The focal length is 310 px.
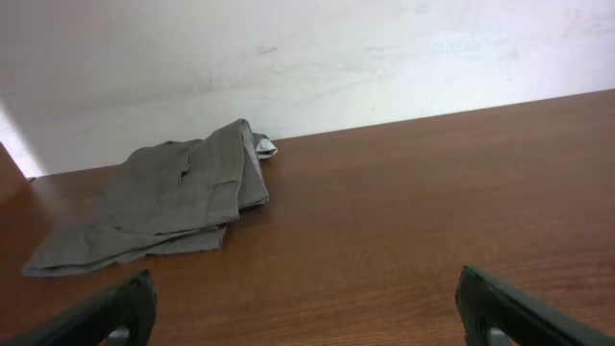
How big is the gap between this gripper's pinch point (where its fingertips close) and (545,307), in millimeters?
60

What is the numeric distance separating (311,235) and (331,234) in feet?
0.075

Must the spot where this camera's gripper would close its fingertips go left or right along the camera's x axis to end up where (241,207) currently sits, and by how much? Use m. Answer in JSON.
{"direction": "left", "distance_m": 0.084}

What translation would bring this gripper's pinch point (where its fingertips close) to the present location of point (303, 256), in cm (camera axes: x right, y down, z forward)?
(-0.5, 5.7, 24.7)

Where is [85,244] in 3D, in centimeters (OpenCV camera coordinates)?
(-27.0, 8.6, 37.4)

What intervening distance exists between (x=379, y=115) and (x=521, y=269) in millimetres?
394

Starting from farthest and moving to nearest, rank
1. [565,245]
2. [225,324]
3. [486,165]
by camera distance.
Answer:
[486,165] > [565,245] > [225,324]

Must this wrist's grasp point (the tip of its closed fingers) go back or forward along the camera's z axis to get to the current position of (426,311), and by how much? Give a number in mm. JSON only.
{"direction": "forward", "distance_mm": 169}

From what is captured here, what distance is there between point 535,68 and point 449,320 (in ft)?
1.844

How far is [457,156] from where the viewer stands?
0.476 metres

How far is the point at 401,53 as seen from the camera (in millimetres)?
563

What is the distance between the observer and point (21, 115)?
1.913ft

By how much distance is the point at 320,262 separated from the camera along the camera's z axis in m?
0.330

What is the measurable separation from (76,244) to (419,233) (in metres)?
0.408

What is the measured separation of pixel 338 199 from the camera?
1.394 ft

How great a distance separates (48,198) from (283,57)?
1.604 feet

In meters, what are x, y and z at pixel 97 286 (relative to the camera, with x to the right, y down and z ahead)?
(-0.235, 0.126, 0.344)

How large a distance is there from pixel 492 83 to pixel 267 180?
471 mm

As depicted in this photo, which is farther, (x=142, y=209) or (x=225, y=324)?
(x=142, y=209)

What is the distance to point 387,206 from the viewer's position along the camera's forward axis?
0.396 meters

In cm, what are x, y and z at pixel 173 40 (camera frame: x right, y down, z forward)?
(-23.3, -22.9, 53.4)

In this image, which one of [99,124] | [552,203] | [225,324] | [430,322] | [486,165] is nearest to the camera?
[430,322]

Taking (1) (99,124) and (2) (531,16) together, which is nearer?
(2) (531,16)

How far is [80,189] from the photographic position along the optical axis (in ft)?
1.841

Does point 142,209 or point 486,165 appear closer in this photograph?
point 142,209

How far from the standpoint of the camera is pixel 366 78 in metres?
0.582

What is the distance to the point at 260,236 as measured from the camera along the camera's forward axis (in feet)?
1.245
